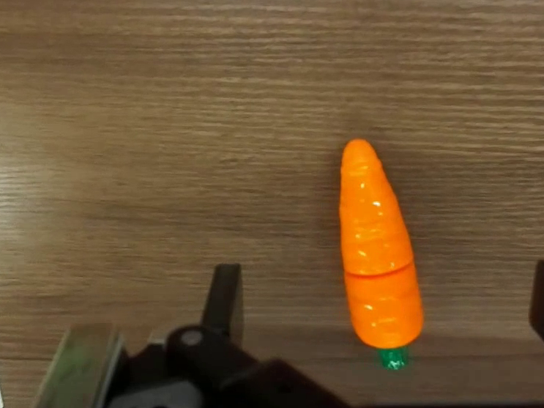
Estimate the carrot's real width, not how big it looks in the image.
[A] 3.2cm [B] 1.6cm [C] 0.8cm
A
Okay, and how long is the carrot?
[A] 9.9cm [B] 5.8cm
A
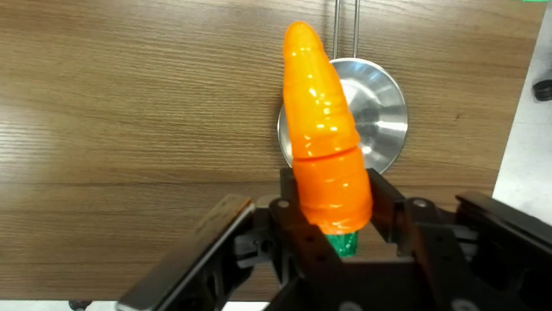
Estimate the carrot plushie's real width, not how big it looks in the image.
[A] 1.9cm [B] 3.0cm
B
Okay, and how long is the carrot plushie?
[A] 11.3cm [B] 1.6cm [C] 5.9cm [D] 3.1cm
A
